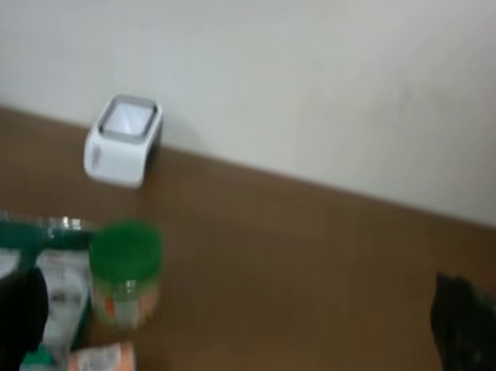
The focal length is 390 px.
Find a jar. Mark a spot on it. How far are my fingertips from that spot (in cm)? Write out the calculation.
Where the fingertips would meet: at (229, 296), depth: about 9.5 cm
Jar: at (125, 254), depth: about 35.6 cm
Forward = object depth - fingertip depth = 35.6 - 9.5 = 26.1 cm
Right of the fingertips: about -9.5 cm
Down from the fingertips: about 5.8 cm
Distance = sqrt(forward^2 + right^2 + down^2) = sqrt(26.1^2 + (-9.5)^2 + 5.8^2) = 28.4 cm
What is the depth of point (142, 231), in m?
0.382
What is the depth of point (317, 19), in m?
0.550
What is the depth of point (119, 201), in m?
0.551
